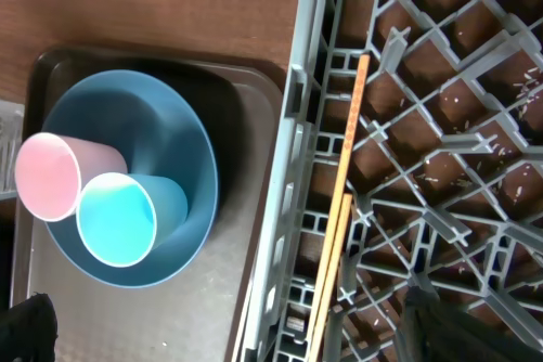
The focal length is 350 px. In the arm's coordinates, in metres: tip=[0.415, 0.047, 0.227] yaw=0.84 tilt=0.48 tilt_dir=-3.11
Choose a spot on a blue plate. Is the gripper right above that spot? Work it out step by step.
Blue plate: at (119, 110)
Where the gripper would land: (309, 211)
Gap right in the picture: about -0.190 m
Gap up in the picture: about 0.095 m
Picture right, in the arm's axes = (cos(yaw), sin(yaw)) = (cos(0.84), sin(0.84)) = (0.667, 0.745)
Picture up, in the arm's axes = (-sin(yaw), cos(yaw)) = (-0.745, 0.667)
Move = gap right * picture right + gap up * picture up = -0.190 * (0.667, 0.745) + 0.095 * (-0.745, 0.667) = (-0.198, -0.078) m
New position = tip + move = (0.415, 0.047) + (-0.198, -0.078) = (0.217, -0.031) m
Distance to move = sqrt((-0.198)^2 + (-0.078)^2) = 0.213 m
Lined up (within 0.02 m)? 0.213 >= 0.02, so no
